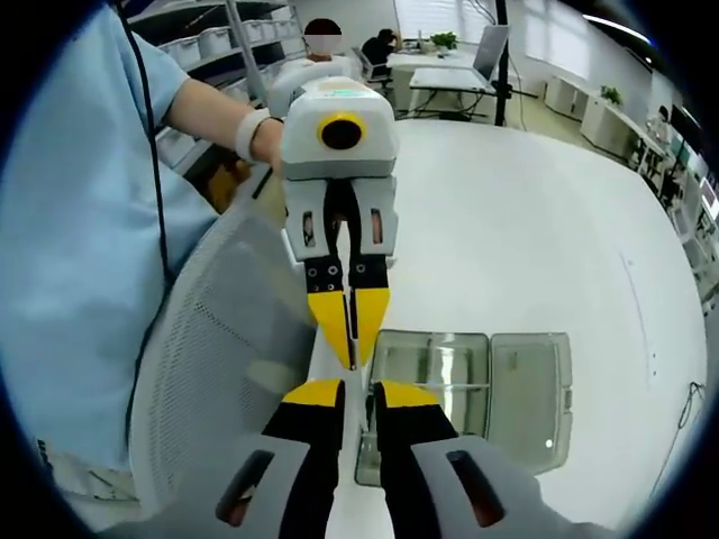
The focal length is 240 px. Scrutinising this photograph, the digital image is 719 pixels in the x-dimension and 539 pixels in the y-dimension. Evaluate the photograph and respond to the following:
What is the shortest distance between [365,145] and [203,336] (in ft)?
0.77

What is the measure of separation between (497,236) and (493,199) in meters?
0.09

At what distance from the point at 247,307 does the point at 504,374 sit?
294mm

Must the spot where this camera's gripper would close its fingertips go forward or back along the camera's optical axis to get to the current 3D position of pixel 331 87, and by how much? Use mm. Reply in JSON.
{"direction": "back", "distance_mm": 24}

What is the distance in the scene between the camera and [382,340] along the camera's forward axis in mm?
234

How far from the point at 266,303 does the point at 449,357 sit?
226 mm

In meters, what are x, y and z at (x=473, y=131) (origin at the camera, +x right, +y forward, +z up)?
(0.307, 0.507, 0.387)

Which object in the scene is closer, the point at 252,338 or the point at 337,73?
the point at 337,73

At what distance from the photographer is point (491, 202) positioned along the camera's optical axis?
359 mm

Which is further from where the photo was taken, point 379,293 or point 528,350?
point 528,350

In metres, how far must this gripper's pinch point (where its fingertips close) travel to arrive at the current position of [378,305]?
0.04

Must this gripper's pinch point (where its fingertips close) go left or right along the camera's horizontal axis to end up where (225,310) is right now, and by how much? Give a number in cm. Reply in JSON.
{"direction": "left", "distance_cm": 15.3}

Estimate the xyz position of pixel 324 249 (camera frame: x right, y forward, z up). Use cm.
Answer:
(-2.2, 14.2, 1.5)

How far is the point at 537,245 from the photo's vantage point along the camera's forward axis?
30.0 cm

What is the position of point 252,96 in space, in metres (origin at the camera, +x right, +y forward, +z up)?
(-0.932, 1.461, 1.543)

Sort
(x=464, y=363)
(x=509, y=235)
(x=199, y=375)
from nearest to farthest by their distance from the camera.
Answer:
(x=199, y=375)
(x=464, y=363)
(x=509, y=235)

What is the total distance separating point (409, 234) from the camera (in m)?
0.35

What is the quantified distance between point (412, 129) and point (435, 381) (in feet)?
1.94

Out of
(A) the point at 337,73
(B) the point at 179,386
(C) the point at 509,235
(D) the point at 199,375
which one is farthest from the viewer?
(C) the point at 509,235

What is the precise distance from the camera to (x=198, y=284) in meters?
0.20

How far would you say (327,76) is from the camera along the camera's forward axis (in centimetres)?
11.4

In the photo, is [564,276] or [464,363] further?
[564,276]

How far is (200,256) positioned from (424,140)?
0.53 metres

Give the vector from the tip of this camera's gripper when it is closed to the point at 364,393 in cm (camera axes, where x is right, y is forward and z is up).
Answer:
(0.1, 11.7, -7.1)

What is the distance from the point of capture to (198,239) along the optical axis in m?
0.21

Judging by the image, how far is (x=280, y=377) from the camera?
28.5 cm

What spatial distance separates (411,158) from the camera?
459 mm
